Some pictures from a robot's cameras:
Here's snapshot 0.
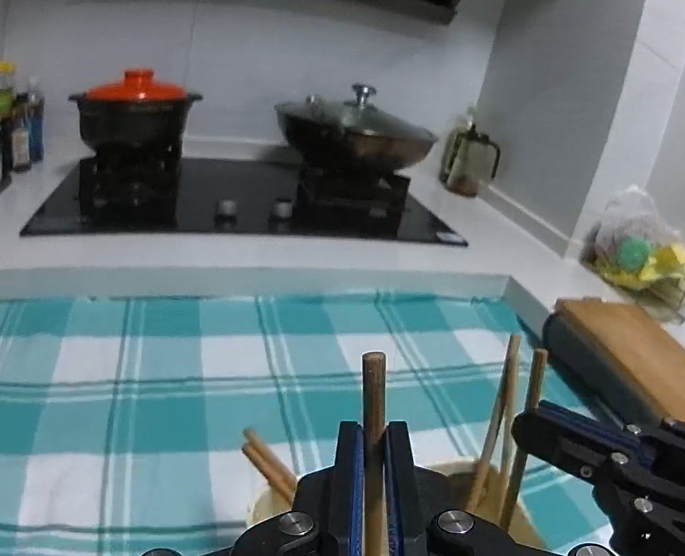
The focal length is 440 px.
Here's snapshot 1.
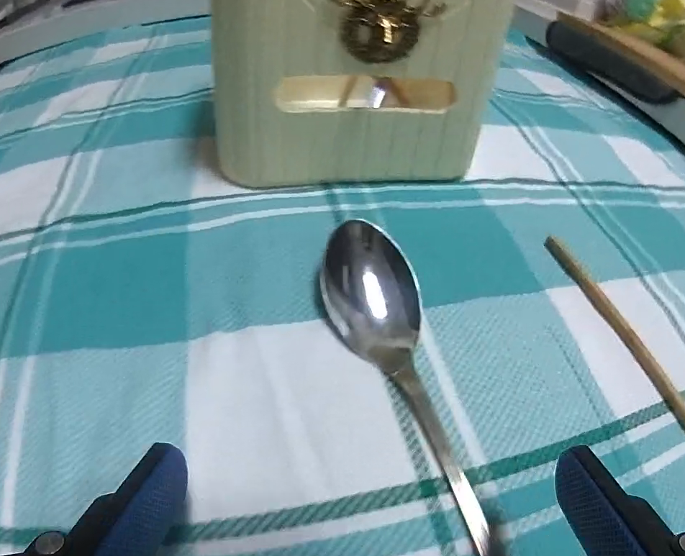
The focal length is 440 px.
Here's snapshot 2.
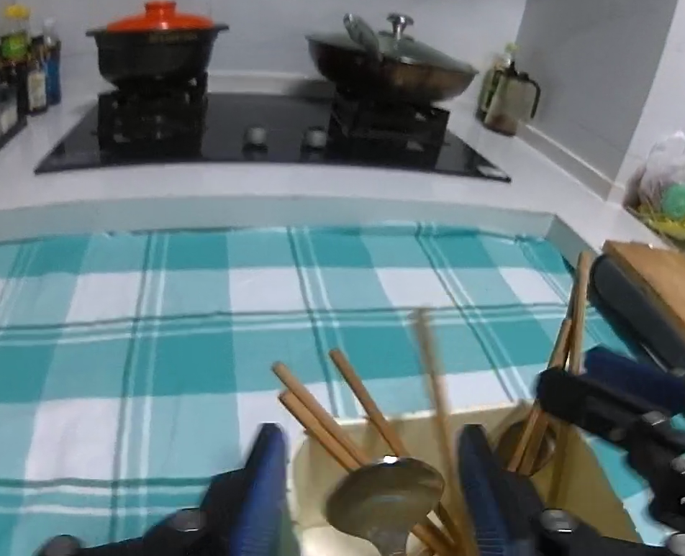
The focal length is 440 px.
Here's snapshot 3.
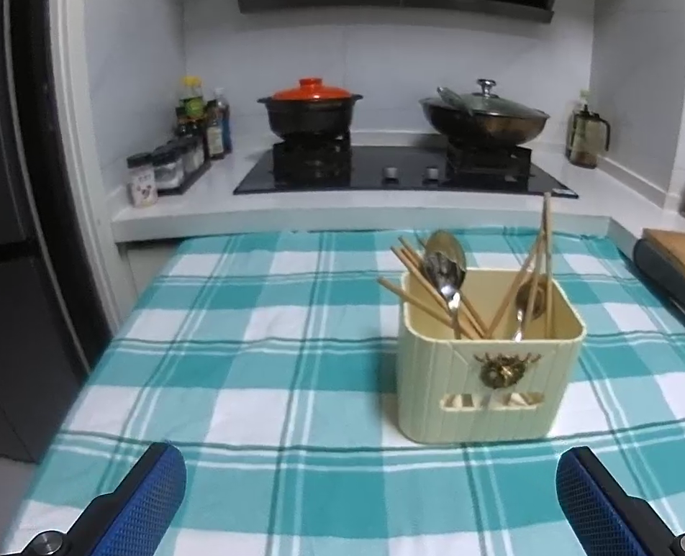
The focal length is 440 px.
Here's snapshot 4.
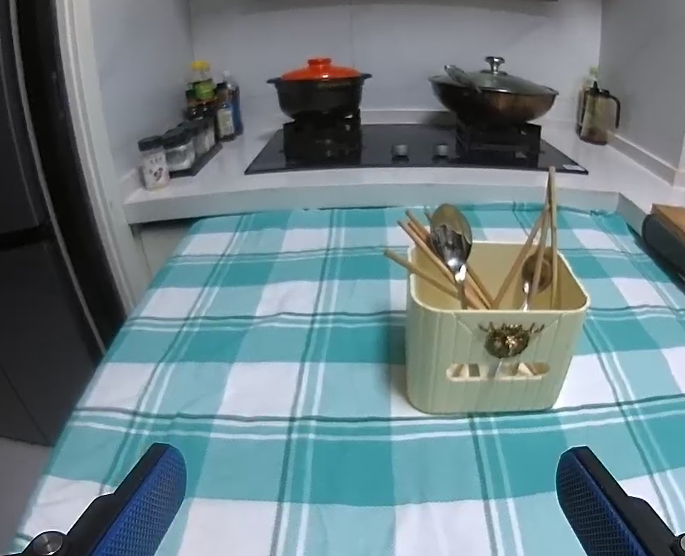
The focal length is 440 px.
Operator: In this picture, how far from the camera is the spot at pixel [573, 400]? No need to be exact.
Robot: 40 centimetres.
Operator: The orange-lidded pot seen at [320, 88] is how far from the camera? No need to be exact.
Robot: 94 centimetres.
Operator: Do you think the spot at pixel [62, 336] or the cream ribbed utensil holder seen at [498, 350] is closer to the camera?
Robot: The cream ribbed utensil holder seen at [498, 350].
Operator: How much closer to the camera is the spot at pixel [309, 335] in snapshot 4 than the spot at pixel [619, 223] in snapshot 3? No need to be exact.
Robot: 23 centimetres.
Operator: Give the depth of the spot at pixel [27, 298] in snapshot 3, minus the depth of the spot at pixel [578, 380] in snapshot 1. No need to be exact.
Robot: 66 centimetres.
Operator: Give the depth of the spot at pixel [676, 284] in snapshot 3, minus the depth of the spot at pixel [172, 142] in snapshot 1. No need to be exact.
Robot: 28 centimetres.
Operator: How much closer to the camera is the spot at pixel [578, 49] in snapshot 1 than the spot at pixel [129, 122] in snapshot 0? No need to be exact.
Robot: 13 centimetres.
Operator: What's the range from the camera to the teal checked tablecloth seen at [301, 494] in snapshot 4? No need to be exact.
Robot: 34 centimetres.
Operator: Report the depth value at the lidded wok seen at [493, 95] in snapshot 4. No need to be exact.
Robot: 87 centimetres.
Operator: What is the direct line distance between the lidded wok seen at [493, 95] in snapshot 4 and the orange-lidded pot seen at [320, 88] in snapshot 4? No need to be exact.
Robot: 38 centimetres.
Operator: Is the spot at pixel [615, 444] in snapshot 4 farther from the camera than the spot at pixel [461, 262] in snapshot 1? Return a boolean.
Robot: True
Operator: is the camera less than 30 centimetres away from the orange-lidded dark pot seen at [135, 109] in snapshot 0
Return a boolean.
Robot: False
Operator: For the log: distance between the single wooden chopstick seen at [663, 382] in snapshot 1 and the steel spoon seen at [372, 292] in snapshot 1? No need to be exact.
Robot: 14 centimetres.
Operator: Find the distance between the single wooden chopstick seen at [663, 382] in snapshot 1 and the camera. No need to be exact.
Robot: 16 centimetres.
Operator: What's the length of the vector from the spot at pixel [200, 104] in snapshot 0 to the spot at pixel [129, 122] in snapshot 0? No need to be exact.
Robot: 36 centimetres.
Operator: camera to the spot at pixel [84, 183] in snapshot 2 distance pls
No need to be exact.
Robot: 49 centimetres.
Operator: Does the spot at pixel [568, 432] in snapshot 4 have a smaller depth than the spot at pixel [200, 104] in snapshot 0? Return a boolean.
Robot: True
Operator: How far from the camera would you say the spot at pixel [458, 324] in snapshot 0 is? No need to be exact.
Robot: 64 centimetres.
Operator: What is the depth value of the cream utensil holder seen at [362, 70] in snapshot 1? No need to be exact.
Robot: 21 centimetres.
